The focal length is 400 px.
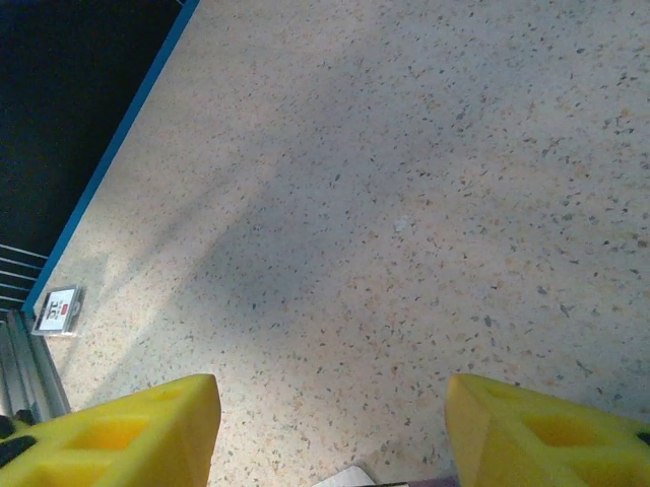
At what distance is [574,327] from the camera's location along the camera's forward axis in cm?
16.0

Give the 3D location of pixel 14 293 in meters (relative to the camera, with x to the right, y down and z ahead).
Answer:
(-0.459, 0.068, 0.579)

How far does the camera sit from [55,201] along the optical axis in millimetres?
576

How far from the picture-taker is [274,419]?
0.767 feet

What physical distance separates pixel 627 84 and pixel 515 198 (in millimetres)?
69

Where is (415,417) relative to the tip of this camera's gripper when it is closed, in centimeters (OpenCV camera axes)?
(4.1, 4.5, 9.3)

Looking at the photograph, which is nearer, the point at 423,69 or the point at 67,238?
the point at 423,69

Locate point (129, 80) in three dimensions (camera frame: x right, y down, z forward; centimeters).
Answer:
(-29.3, -24.9, 58.7)

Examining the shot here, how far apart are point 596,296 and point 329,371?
13.4 cm

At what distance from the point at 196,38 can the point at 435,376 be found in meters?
0.501

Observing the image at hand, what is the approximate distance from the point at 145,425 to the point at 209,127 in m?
0.374

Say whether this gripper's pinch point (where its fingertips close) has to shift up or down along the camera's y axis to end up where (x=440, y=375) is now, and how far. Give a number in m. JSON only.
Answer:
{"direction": "down", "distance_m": 0.026}

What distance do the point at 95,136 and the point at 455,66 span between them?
0.544 metres

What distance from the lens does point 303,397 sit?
0.227 metres

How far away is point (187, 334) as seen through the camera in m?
0.310

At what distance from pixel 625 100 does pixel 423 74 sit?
0.115m

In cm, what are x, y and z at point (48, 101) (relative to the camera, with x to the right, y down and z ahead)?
(-37.6, -19.7, 53.1)

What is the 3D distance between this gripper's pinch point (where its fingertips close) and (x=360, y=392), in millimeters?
122

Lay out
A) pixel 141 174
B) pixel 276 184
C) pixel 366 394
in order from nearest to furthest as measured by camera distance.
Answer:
pixel 366 394 < pixel 276 184 < pixel 141 174

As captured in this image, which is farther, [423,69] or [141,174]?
[141,174]

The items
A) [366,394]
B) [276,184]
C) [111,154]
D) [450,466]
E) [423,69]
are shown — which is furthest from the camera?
[111,154]

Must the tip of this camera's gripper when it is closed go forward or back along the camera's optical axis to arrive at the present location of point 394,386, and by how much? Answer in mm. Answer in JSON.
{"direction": "forward", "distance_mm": 104}

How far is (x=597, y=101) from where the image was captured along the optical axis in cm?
18.4

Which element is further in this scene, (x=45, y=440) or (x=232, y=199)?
(x=232, y=199)

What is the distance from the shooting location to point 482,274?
189mm

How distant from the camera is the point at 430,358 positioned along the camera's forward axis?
19.1 cm

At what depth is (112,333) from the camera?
0.380m
